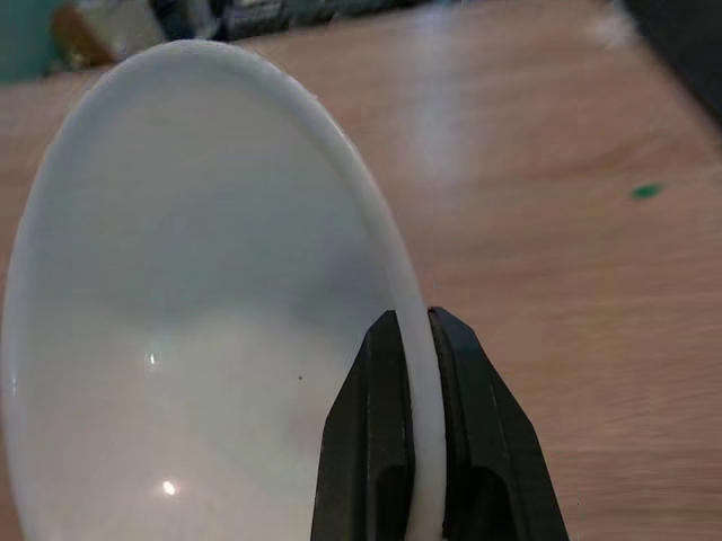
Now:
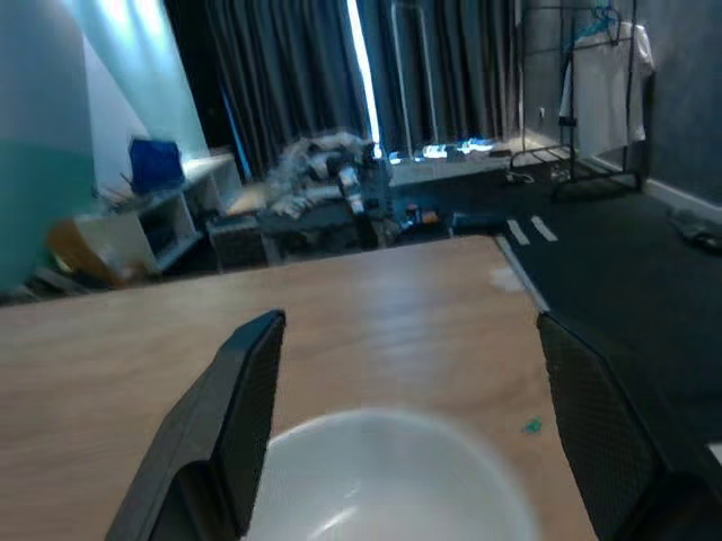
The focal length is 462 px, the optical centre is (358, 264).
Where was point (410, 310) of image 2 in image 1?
[479, 73]
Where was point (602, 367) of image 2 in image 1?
on the gripper
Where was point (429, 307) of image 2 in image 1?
[503, 69]
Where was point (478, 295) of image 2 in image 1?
[568, 56]
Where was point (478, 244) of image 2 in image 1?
out of view
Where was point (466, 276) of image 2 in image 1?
[552, 36]
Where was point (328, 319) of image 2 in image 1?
[378, 83]
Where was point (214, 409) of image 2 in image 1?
on the gripper
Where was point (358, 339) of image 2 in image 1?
[415, 104]
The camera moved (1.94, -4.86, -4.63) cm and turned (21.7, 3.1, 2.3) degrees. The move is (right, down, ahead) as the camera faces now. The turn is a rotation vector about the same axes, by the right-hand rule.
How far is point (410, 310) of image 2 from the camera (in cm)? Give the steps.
Match in image 1: (479, 73)
Lens distortion: small
With the camera's turn undone = (479, 73) rotated by (-21.7, -3.1, -2.3) degrees = (440, 255)
Disparity in y = 255 - 310 = -55 px
Pixels from centre = 255 - 264 = -9 px
Depth = (focal length × move down - pixels from centre × move ahead) / disparity = (462 × (-4.86) - (-9) × (-4.63)) / (-55) = (-2245.32 - 41.67) / (-55) = -2286.99 / (-55) = 41.6 cm
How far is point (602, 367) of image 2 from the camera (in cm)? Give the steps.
Match in image 1: it moves with the camera, so can't triangulate
Estimated depth ≈ 7.7 cm
